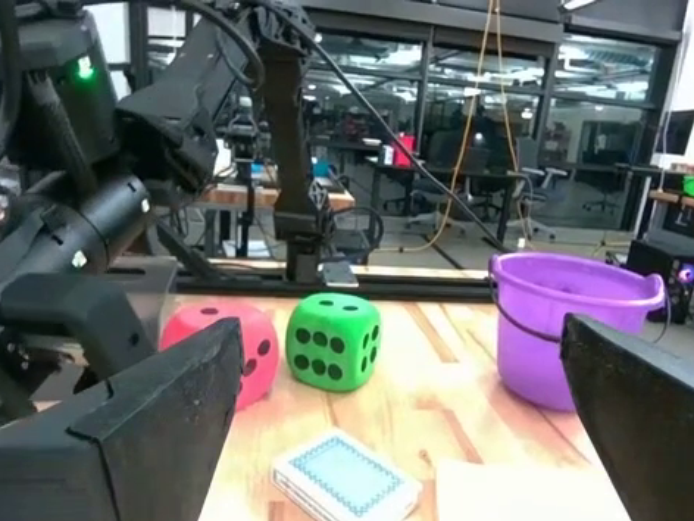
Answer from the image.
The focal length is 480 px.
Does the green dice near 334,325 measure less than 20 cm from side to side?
yes
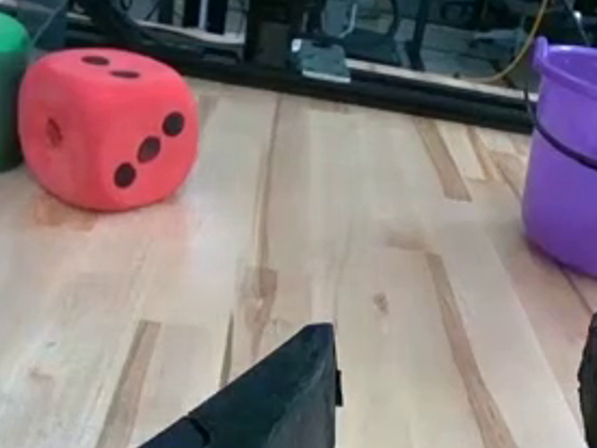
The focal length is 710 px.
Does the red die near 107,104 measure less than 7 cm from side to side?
no
